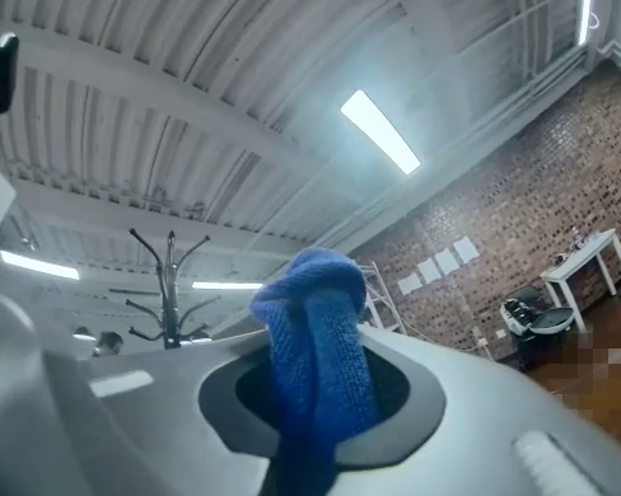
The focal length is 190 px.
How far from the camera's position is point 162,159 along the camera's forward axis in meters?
1.494

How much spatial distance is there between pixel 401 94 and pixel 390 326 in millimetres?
2798

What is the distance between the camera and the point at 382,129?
118.6 centimetres

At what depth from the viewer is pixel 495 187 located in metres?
1.641

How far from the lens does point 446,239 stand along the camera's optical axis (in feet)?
6.814

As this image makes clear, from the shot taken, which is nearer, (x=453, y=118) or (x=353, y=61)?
(x=353, y=61)

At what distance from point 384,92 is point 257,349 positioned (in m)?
2.140

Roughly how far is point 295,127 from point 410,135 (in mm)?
1329

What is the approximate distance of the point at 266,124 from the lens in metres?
1.514

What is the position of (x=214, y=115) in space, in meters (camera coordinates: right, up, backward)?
(-0.697, 0.915, -1.106)

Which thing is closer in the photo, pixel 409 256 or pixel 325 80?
pixel 325 80

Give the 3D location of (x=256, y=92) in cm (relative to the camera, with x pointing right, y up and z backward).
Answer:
(-45.9, 122.8, -123.5)

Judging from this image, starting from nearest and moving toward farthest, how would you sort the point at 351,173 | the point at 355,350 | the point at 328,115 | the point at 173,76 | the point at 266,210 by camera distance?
1. the point at 355,350
2. the point at 173,76
3. the point at 328,115
4. the point at 351,173
5. the point at 266,210

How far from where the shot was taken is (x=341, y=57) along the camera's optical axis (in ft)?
3.564

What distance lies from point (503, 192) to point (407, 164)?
4.452 ft

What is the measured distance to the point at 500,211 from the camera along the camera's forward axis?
5.271ft

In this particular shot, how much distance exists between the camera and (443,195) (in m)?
2.120

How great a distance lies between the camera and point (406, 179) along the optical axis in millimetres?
2118

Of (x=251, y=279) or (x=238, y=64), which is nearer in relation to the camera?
(x=238, y=64)

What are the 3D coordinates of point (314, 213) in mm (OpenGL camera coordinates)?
(66, 537, -2913)

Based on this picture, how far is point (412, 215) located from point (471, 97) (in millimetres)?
1680

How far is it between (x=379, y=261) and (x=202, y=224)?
2545 millimetres

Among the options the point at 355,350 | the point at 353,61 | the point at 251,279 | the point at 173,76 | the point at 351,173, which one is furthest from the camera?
the point at 251,279
